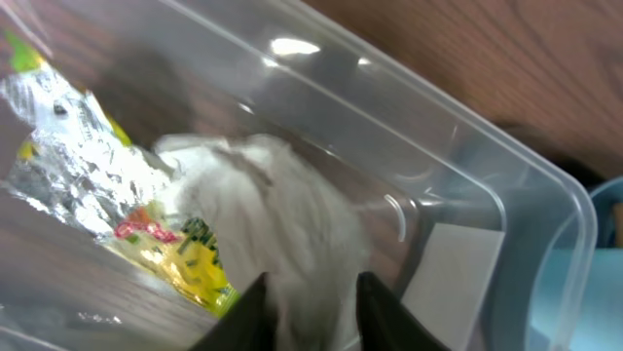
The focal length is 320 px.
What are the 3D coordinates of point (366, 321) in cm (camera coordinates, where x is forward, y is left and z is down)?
(7.8, -1.3, 3.6)

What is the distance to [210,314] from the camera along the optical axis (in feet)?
0.567

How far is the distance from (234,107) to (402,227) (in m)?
0.128

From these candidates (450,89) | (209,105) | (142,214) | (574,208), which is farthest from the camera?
(450,89)

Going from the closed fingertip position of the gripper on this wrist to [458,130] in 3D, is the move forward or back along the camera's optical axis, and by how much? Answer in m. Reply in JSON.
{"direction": "forward", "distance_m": 0.020}

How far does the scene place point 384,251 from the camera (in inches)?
7.83

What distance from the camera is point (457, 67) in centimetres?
22.7

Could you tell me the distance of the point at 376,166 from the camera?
0.644 ft

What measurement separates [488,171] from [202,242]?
0.135 meters

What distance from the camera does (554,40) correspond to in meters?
0.251

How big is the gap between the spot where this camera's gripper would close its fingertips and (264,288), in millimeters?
16

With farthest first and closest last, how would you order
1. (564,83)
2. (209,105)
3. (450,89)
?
(564,83), (450,89), (209,105)

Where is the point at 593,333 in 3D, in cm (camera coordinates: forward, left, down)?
(15.9, -14.2, 8.0)

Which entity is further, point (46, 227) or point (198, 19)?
point (46, 227)

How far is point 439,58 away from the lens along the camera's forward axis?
224mm

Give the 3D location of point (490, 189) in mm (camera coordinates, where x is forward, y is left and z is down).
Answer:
(141, -79, 6)

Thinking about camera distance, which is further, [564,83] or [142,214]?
[564,83]

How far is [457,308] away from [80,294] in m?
0.188

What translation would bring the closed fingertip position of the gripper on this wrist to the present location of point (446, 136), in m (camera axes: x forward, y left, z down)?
(0.027, -0.052, -0.049)

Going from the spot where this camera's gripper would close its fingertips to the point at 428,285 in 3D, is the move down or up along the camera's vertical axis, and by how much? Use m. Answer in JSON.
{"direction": "down", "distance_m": 0.026}

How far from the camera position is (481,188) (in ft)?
0.473

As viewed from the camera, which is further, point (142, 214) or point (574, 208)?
point (142, 214)

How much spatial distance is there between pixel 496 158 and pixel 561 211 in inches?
1.29

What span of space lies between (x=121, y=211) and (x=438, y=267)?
0.166 m

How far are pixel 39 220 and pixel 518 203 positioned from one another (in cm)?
22.8

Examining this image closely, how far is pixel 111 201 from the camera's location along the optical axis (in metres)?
0.151

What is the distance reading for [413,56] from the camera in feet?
0.718
